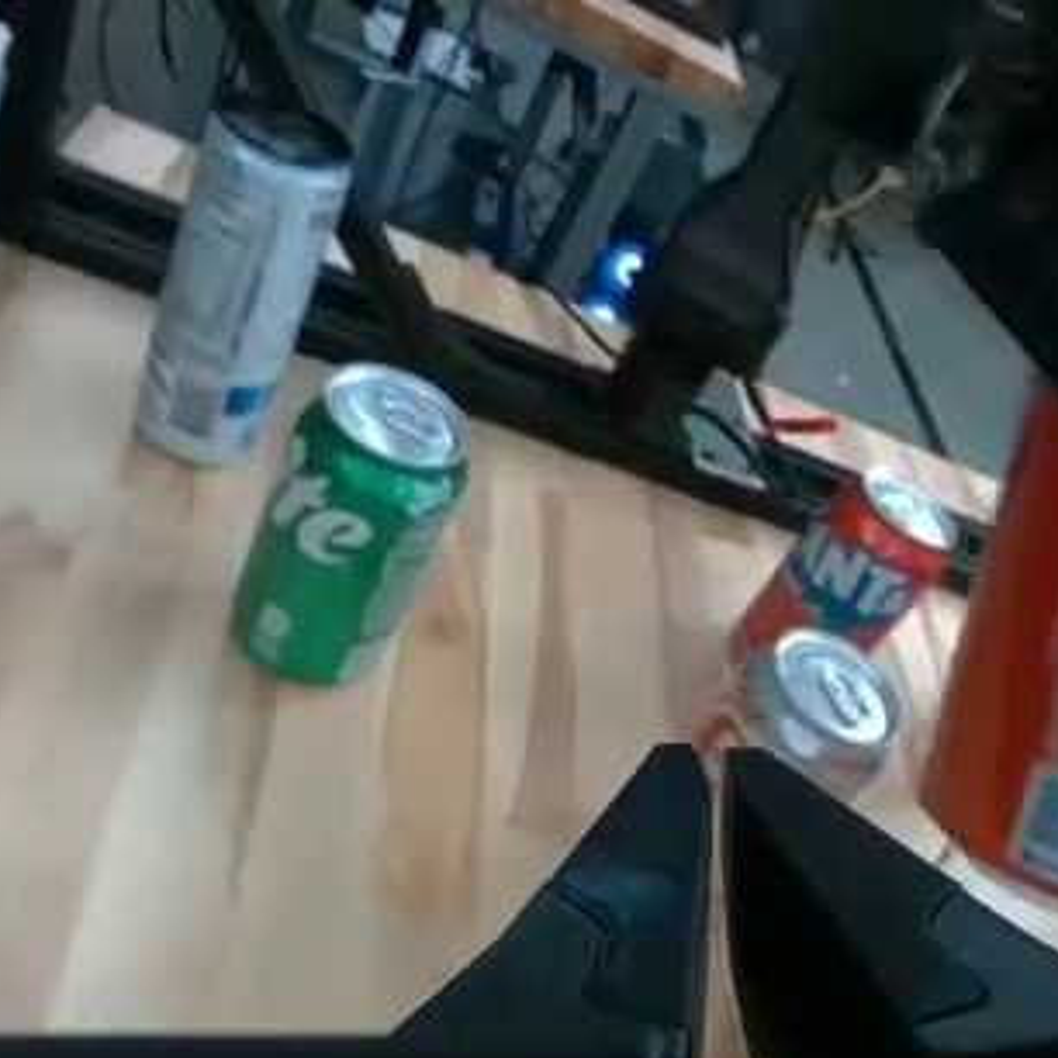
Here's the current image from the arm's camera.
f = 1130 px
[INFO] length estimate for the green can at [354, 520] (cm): 13
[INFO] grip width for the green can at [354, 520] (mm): 59
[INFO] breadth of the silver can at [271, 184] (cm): 6
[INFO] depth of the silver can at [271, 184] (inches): 17
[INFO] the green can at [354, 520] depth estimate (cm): 39
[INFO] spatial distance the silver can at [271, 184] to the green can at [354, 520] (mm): 144
